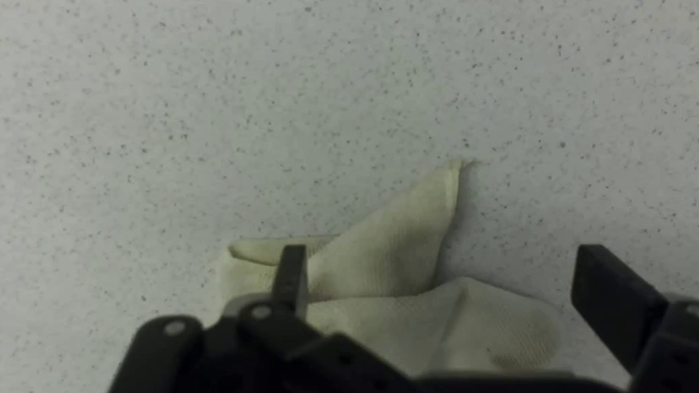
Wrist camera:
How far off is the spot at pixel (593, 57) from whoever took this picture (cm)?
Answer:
23.6
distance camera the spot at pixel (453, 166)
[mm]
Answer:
241
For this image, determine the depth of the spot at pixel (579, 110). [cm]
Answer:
24.4
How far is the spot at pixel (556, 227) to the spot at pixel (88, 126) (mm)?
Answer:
242
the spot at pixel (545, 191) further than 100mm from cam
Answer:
yes
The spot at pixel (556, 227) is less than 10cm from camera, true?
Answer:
no
